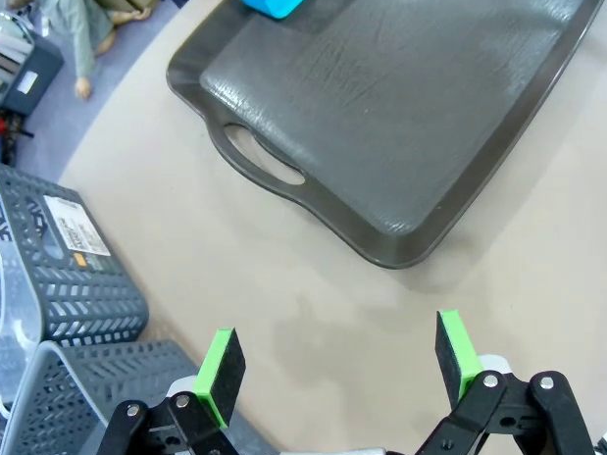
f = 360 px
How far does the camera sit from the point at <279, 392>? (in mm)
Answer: 261 millimeters
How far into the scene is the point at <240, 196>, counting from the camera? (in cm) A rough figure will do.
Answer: 29 centimeters
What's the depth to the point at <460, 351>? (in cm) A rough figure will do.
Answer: 10 centimeters
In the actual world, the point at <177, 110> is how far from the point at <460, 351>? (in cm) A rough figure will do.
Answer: 32 centimeters
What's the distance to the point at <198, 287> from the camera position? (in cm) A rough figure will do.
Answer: 29 centimeters
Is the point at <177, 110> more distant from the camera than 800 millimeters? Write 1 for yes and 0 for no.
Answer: 0
